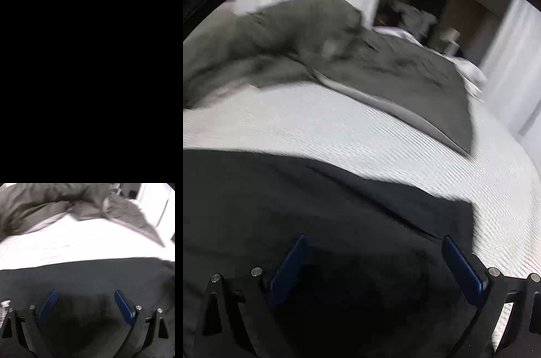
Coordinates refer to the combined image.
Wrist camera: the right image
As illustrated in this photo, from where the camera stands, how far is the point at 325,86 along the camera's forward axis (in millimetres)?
431

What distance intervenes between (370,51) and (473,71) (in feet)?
2.790

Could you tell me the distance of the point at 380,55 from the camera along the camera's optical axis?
0.492m

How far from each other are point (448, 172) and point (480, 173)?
9.0 centimetres

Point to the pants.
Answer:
[463, 215]

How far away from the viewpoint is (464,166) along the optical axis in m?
0.297

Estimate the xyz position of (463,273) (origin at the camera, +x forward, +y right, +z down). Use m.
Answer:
(0.070, 0.055, 0.051)

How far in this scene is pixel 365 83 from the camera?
1.311 feet

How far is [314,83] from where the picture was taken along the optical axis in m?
0.439

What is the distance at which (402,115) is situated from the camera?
351 mm

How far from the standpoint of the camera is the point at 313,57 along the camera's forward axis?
1.410ft

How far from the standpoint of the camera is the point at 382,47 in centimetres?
51.1

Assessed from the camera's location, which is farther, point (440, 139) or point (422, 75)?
point (422, 75)

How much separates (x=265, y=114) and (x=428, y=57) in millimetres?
683

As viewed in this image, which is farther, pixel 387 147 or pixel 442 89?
pixel 442 89

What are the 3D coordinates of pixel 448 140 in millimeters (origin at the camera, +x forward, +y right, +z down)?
(322, 182, -85)

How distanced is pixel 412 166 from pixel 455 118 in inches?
9.28

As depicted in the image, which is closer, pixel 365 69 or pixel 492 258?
pixel 492 258

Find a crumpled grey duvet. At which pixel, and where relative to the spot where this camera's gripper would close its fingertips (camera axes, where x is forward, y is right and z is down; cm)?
(339, 55), offset (32.8, -9.0, -45.6)
